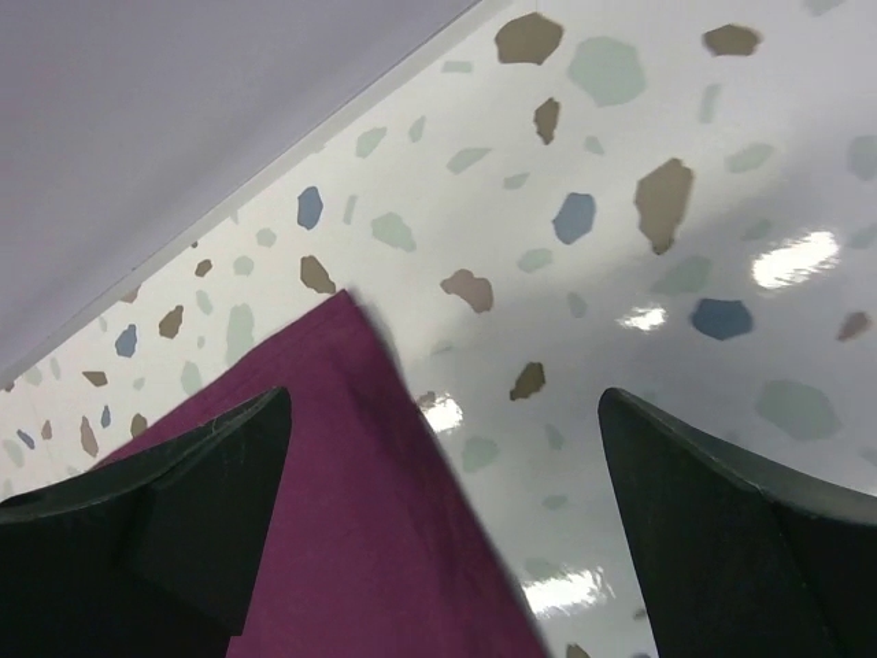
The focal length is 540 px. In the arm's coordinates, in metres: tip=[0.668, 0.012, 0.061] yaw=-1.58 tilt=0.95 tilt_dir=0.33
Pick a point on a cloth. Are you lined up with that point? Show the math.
Cloth: pixel (381, 568)
Where the gripper would land if lowered vertically: (487, 391)
Error right in the image ≈ -0.043 m
Error up in the image ≈ -0.068 m
Image right, in the arm's axes = (cos(yaw), sin(yaw)) = (cos(-1.58), sin(-1.58)) = (-0.009, -1.000)
Image up, in the arm's axes = (-sin(yaw), cos(yaw)) = (1.000, -0.009)
Move = error right · image right + error up · image up = -0.043 · (-0.009, -1.000) + (-0.068) · (1.000, -0.009) = (-0.068, 0.044) m
Target = tip + move = (0.668, 0.012) + (-0.068, 0.044) = (0.600, 0.056) m
Length of the move = √((-0.068)² + 0.044²) = 0.081 m
Lined up (within 0.02 m)? 0.081 ≥ 0.02, so no
